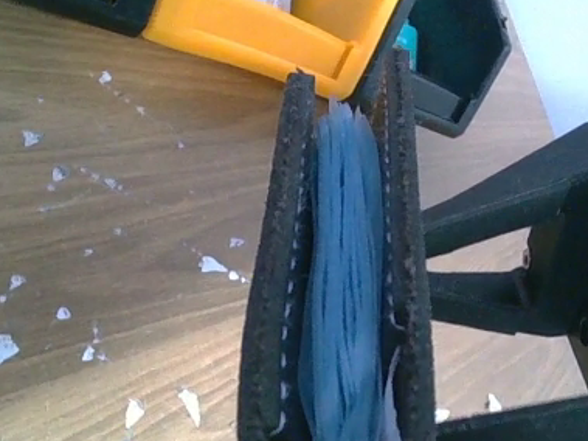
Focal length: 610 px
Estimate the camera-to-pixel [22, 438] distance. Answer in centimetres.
The camera is 18.6 cm from pixel [22, 438].
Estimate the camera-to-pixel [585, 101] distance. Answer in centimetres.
The camera is 67.4 cm from pixel [585, 101].
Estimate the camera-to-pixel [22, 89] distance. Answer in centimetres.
The camera is 22.6 cm from pixel [22, 89].
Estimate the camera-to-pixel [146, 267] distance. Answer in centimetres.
The camera is 23.7 cm from pixel [146, 267].
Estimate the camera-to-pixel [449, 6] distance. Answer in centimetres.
The camera is 41.9 cm from pixel [449, 6].
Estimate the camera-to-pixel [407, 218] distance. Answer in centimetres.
The camera is 6.5 cm from pixel [407, 218].
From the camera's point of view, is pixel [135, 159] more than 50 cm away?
No
